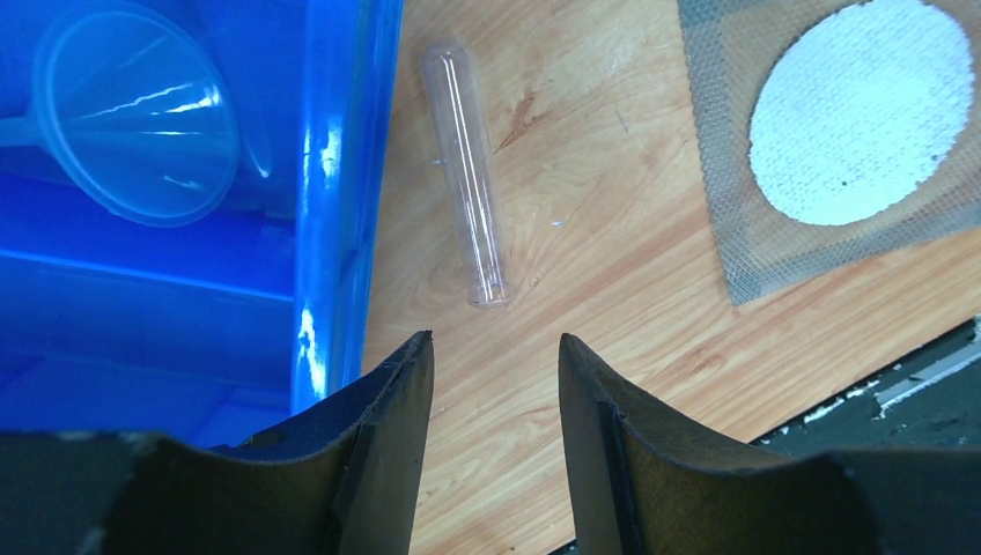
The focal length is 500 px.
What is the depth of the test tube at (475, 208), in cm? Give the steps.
Actual span ≈ 10.7 cm
Edge pixels: (442, 40), (495, 305)
Span in the image = √((495 - 442)² + (305 - 40)²) = 270 px
Depth = focal length · actual span / span in the image = 500 · 10.7 / 270 = 19.8 cm
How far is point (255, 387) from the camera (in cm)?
22.7
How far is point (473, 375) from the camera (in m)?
0.24
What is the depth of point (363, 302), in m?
0.21
